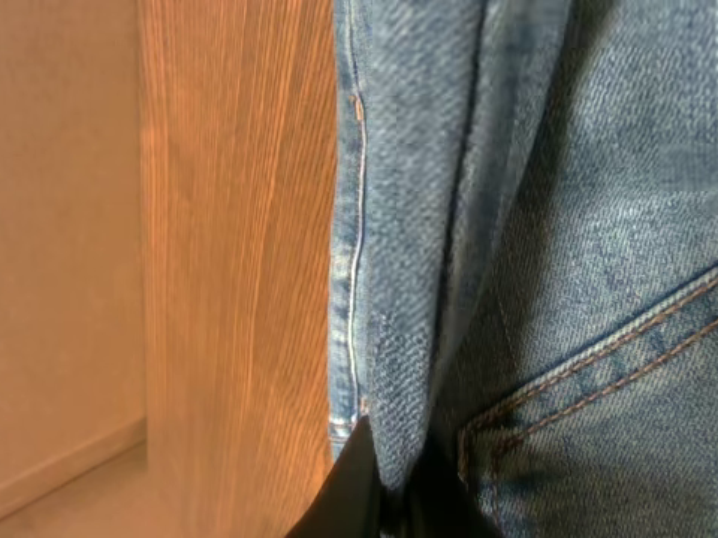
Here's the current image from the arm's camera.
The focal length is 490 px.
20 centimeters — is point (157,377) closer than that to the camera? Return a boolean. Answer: False
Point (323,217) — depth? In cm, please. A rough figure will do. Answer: 25 centimeters
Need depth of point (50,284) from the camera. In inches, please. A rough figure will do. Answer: 16 inches
